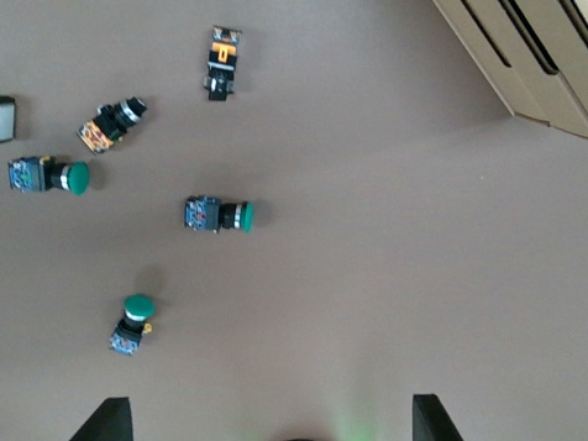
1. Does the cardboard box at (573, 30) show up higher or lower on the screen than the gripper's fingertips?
Higher.
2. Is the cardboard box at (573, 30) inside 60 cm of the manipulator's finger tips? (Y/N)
Y.
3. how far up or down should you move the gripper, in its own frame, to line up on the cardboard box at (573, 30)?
Up 17.4 cm.
